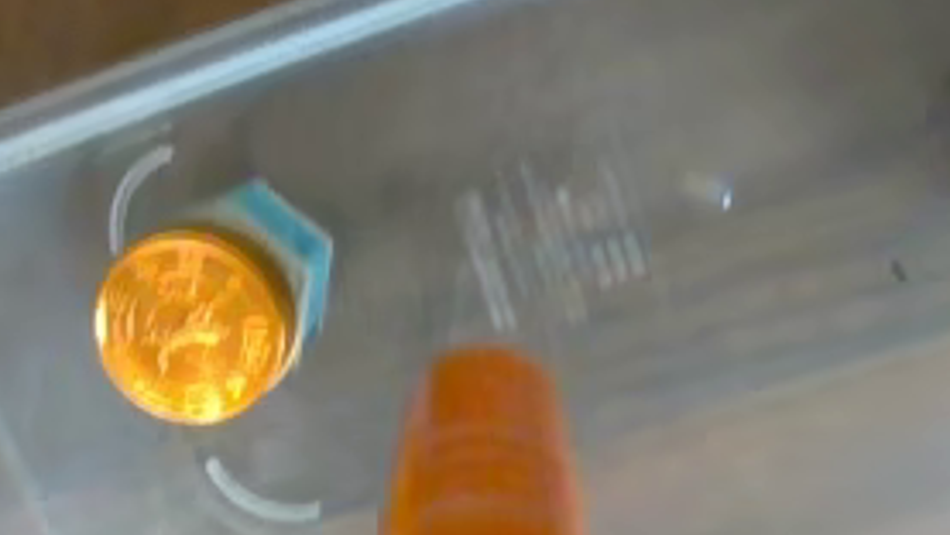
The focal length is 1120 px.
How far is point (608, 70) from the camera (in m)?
0.257
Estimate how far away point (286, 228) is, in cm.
24.4
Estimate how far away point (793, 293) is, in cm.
27.5
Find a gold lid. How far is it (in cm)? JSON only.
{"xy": [193, 320], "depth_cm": 21.7}
